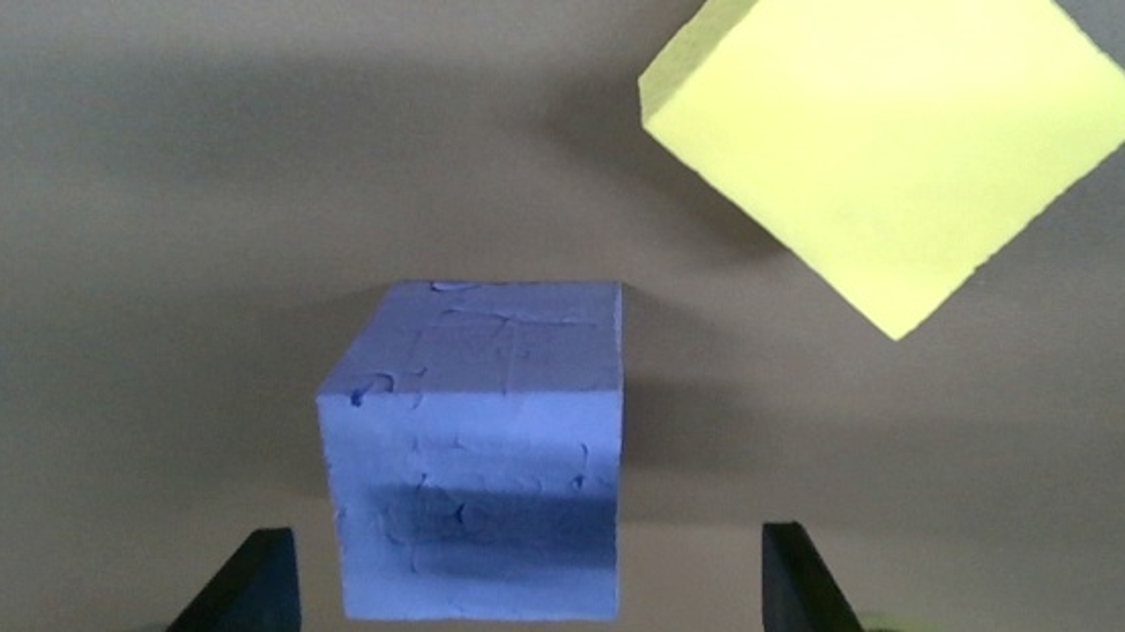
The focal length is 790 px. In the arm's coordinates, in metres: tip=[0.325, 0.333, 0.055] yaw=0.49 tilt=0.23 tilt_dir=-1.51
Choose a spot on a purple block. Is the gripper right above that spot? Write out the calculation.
Purple block: at (477, 449)
Going straight down, the gripper lands at: (531, 535)
Gap right in the picture ≈ -0.009 m
Gap up in the picture ≈ 0.024 m
Picture right, in the arm's axes = (cos(yaw), sin(yaw)) = (cos(0.49), sin(0.49)) = (0.882, 0.471)
Picture up, in the arm's axes = (-sin(yaw), cos(yaw)) = (-0.471, 0.882)
Move = gap right × picture right + gap up × picture up = -0.009 × (0.882, 0.471) + 0.024 × (-0.471, 0.882) = (-0.019, 0.017) m
Goal = tip + move = (0.325, 0.333) + (-0.019, 0.017) = (0.306, 0.350) m
Distance to move = √((-0.019)² + 0.017²) = 0.025 m
Lined up (within 0.02 m)? 0.025 ≥ 0.02, so no
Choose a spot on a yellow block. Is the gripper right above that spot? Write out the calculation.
Yellow block: at (905, 92)
Going straight down, the gripper lands at: (531, 535)
Gap right in the picture ≈ 0.065 m
Gap up in the picture ≈ 0.091 m
Picture right, in the arm's axes = (cos(yaw), sin(yaw)) = (cos(0.49), sin(0.49)) = (0.882, 0.471)
Picture up, in the arm's axes = (-sin(yaw), cos(yaw)) = (-0.471, 0.882)
Move = gap right × picture right + gap up × picture up = 0.065 × (0.882, 0.471) + 0.091 × (-0.471, 0.882) = (0.014, 0.111) m
Goal = tip + move = (0.325, 0.333) + (0.014, 0.111) = (0.339, 0.444) m
Distance to move = √(0.014² + 0.111²) = 0.112 m
Lined up (within 0.02 m)? 0.112 ≥ 0.02, so no
